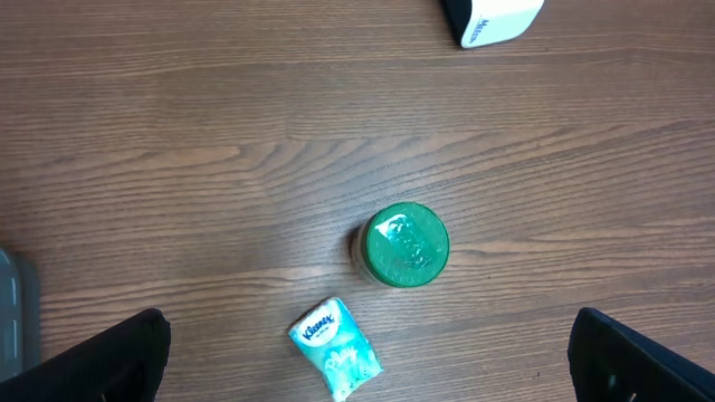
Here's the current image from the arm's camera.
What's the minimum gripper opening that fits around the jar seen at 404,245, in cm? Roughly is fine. 7 cm
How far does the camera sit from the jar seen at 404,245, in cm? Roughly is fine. 27 cm
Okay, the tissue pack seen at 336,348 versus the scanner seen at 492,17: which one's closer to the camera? the tissue pack
